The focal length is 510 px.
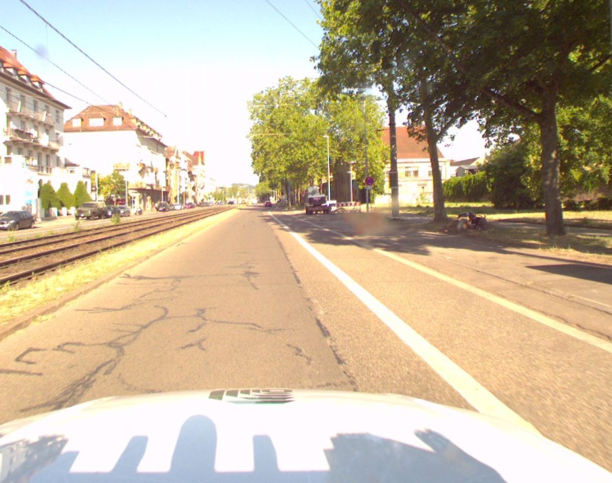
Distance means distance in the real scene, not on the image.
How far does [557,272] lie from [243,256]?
7444 millimetres

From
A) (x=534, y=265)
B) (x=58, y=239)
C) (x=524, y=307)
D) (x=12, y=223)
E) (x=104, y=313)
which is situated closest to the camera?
(x=104, y=313)

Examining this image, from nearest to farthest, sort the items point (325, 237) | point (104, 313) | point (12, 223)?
point (104, 313), point (325, 237), point (12, 223)

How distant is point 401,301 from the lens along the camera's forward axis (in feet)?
26.2

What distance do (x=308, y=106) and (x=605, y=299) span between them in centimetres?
6558

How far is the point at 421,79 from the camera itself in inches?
965

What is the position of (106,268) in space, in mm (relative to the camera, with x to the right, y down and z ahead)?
(-4369, 576, 10683)

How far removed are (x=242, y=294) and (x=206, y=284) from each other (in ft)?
4.16

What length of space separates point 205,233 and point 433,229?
1020 centimetres

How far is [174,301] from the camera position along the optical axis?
7.56 meters

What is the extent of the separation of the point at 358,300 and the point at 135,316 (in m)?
3.27

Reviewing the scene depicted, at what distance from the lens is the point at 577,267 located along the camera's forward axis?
11065 mm

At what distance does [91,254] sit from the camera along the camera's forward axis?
14.5 m

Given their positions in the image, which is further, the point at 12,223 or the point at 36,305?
the point at 12,223

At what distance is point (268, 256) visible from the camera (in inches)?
556

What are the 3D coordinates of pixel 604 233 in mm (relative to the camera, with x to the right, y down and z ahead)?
(9360, -347, 17732)

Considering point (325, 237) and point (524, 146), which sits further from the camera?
point (524, 146)

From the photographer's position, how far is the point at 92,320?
6291mm

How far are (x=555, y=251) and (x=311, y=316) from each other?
31.3 feet

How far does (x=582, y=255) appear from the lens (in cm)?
1289

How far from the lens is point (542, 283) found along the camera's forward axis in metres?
9.46

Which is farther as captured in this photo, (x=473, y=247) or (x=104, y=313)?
(x=473, y=247)

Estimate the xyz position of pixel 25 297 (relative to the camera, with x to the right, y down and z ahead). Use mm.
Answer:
(-4417, 872, 7598)
